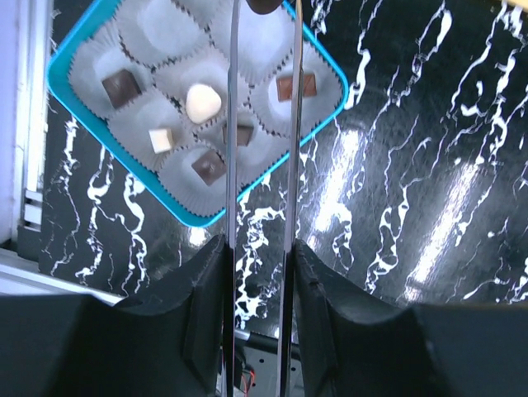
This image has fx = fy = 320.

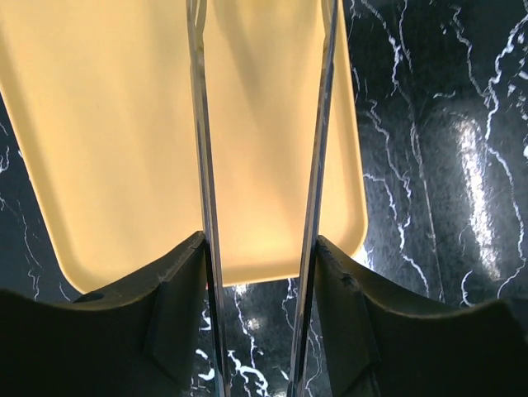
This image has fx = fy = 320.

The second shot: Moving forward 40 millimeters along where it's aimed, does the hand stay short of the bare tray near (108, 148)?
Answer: Yes.
